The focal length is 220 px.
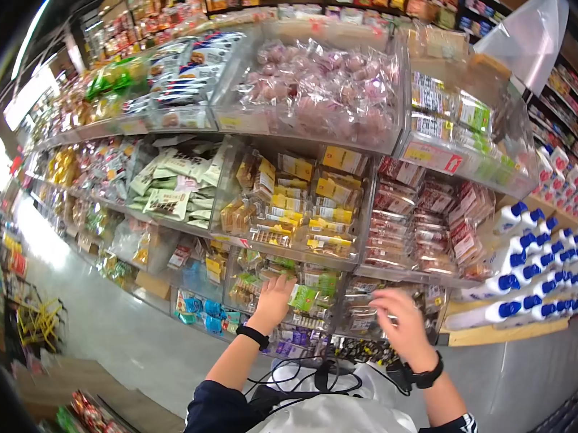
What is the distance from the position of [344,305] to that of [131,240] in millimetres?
776

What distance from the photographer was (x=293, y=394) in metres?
0.362

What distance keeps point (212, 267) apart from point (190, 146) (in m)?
0.365

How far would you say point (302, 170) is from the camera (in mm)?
523

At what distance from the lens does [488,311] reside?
307 mm

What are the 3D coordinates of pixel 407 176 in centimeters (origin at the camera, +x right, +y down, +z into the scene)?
(25.8, -9.0, 43.2)

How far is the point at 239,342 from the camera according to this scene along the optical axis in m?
0.368

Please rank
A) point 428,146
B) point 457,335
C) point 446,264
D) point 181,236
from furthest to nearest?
point 181,236 > point 457,335 > point 446,264 > point 428,146

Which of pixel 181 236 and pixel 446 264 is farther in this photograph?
pixel 181 236

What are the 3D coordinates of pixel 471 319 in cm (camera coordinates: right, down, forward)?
(43.3, 25.0, 35.5)

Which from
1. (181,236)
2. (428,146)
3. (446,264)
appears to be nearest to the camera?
(428,146)

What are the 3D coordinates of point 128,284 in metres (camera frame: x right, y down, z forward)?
(-0.779, 0.318, 0.828)

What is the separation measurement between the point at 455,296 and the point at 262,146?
0.687m

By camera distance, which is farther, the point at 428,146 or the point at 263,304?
the point at 263,304

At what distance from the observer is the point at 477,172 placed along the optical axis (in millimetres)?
320

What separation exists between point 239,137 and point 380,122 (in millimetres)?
342

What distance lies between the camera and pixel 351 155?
1.474 feet

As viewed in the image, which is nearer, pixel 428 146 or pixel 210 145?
pixel 428 146

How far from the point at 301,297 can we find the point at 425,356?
0.328 meters

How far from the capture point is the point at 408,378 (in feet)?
0.872

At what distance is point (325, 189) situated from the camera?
0.497 meters

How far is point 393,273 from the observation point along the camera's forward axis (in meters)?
0.383

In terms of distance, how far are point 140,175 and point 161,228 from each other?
25.3 centimetres
